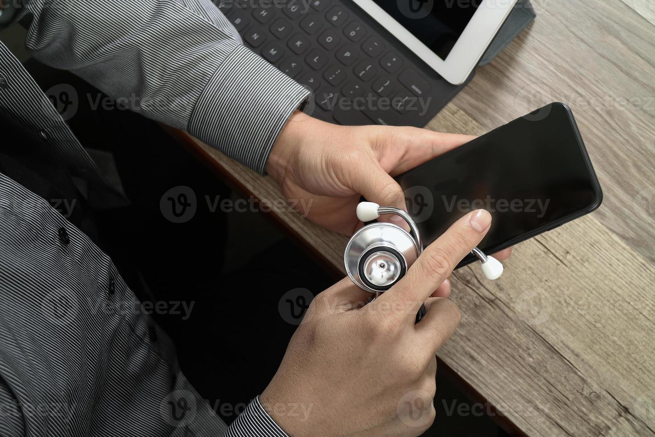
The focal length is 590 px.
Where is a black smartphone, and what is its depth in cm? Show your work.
Position in the image: (507, 181)
Endpoints: (407, 209), (588, 158)
Apparent span = sqrt((588 - 407)^2 + (209 - 158)^2) = 188 px
Physical span ≈ 12.0 cm
Depth = focal length * physical span / apparent span = 590 * 12.0 / 188 = 37.7 cm
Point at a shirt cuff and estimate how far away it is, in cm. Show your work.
Position in the image: (245, 107)
Endpoints: (222, 150), (269, 64)
Apparent span = sqrt((269 - 222)^2 + (150 - 64)^2) = 98 px
Physical span ≈ 7.4 cm
Depth = focal length * physical span / apparent span = 590 * 7.4 / 98 = 44.6 cm
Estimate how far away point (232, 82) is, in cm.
43.9
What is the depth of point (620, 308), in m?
0.412
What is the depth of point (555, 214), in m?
0.357
